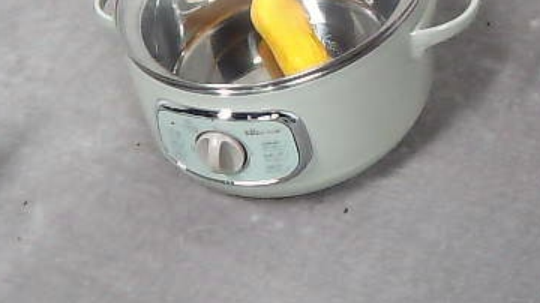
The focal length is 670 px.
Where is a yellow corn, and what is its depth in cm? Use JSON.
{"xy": [291, 27], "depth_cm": 54.3}
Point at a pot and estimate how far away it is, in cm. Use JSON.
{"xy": [273, 114], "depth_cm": 46.0}
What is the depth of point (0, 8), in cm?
82.4
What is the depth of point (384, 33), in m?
0.453
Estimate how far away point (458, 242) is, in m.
0.497
